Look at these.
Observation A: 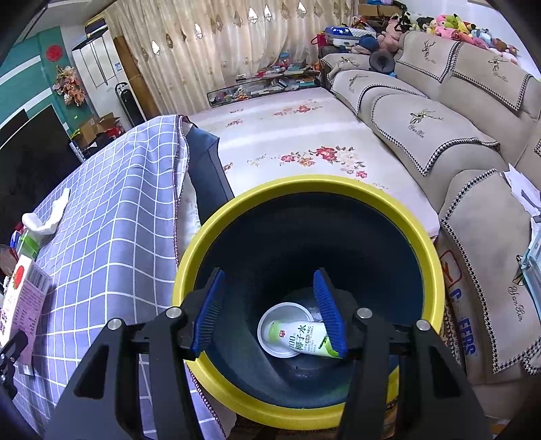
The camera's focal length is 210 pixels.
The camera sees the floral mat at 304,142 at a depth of 44.5 inches.
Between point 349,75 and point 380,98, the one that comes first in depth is point 380,98.
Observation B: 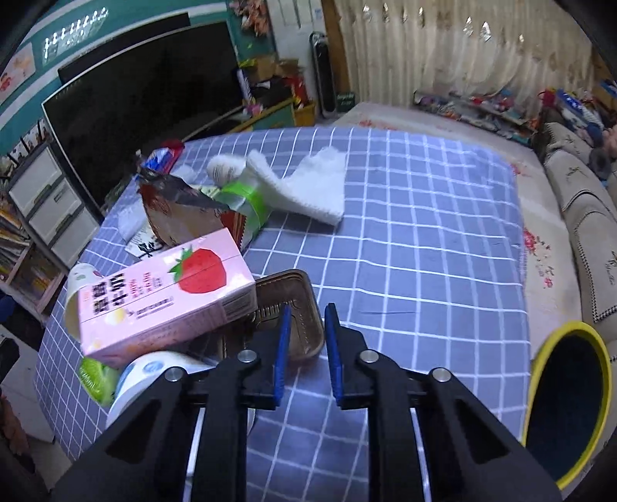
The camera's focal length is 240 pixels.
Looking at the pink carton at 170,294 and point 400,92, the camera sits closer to the pink carton at 170,294.
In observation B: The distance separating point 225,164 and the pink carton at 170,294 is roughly 7.5 inches.
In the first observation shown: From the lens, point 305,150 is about 42.2 inches away.
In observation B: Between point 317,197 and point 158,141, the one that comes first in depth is point 317,197.
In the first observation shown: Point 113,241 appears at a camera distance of 6.0 inches.
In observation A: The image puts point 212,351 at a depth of 5.7 inches.
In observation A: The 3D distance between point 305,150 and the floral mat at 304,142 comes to 3.5 inches.
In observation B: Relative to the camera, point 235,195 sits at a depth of 8.0 inches.
